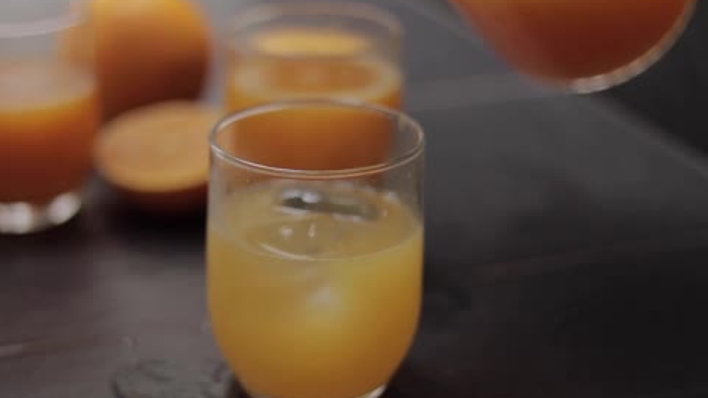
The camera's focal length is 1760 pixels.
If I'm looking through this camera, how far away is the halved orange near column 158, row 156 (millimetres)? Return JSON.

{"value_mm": 726}

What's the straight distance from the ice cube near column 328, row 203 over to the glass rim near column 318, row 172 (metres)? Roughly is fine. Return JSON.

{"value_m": 0.04}

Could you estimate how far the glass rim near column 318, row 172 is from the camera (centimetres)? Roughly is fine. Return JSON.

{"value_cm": 54}

